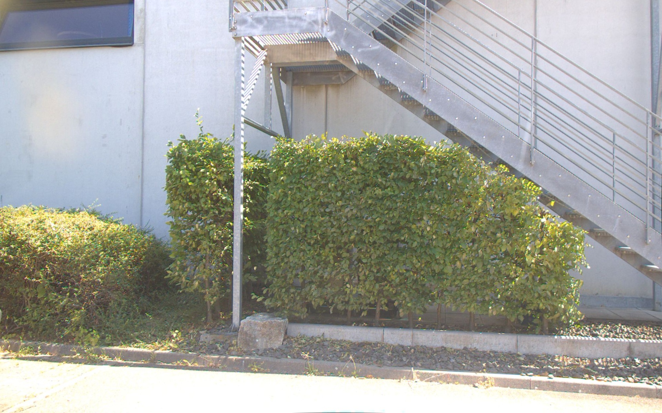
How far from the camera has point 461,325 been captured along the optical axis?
600cm

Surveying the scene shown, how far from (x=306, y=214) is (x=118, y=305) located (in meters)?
2.21

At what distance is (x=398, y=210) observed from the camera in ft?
17.9

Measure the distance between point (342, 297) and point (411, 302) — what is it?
705 millimetres

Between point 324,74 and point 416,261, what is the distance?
3551mm

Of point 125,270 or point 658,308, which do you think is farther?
point 658,308

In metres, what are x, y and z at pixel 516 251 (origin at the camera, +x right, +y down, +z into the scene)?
(1.70, 0.43, 5.26)

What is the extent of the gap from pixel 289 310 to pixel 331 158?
61.1 inches

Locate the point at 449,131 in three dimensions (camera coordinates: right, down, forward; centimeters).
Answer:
(131, -79, 645)

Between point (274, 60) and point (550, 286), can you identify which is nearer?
point (550, 286)

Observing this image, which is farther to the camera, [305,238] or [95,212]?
[95,212]

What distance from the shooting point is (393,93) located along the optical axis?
659 centimetres

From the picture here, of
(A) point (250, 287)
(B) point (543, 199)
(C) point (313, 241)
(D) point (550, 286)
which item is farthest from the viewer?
(A) point (250, 287)

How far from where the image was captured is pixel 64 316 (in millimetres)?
6023

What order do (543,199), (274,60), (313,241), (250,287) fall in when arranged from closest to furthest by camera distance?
(313,241) → (543,199) → (274,60) → (250,287)

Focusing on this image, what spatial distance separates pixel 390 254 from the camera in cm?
551

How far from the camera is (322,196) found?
5663 millimetres

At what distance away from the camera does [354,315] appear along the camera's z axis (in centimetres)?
599

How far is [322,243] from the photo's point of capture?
5.72 meters

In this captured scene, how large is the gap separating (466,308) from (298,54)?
351 cm

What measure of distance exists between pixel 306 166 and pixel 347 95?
2644 mm

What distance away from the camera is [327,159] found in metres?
5.67

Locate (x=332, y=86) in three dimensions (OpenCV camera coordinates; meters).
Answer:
(-0.06, -1.59, 7.96)
